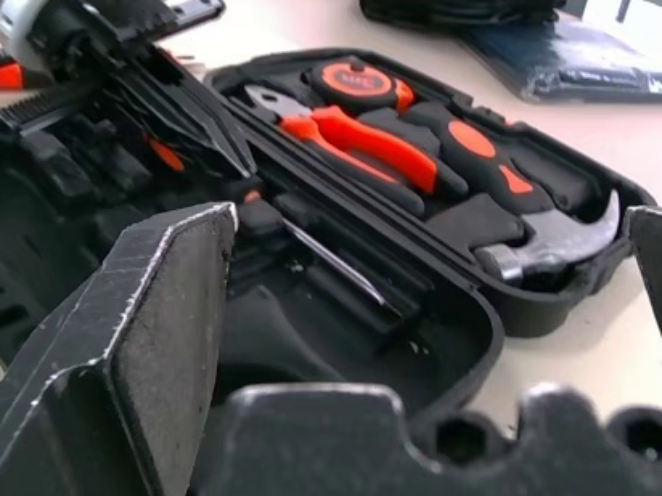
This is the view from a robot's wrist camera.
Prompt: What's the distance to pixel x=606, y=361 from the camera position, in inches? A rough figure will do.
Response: 10

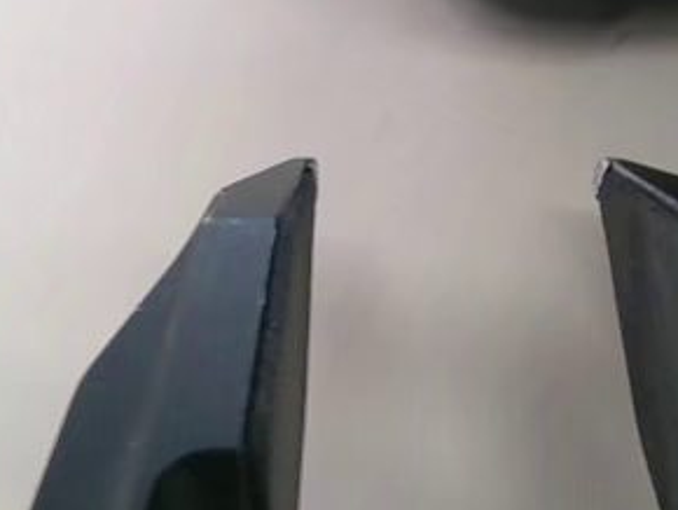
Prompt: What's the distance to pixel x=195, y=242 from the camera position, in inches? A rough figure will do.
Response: 3

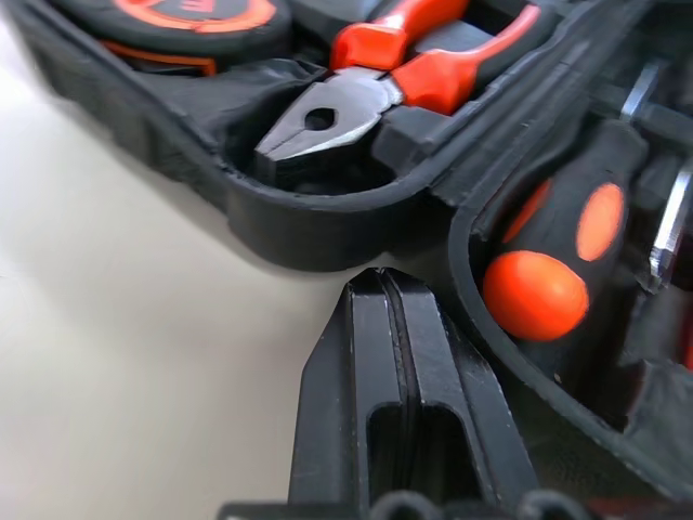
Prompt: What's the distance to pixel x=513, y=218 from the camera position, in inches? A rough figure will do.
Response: 4

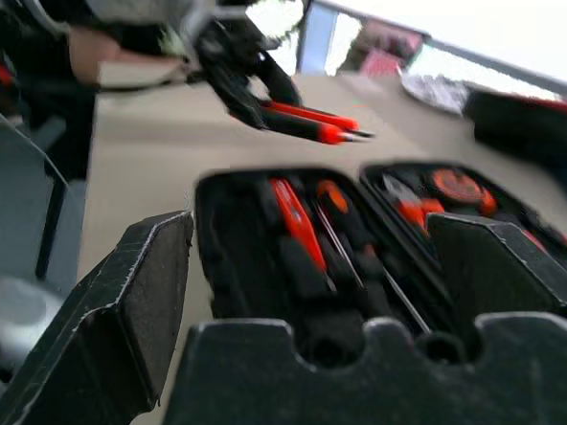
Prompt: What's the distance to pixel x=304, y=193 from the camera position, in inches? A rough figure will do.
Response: 13

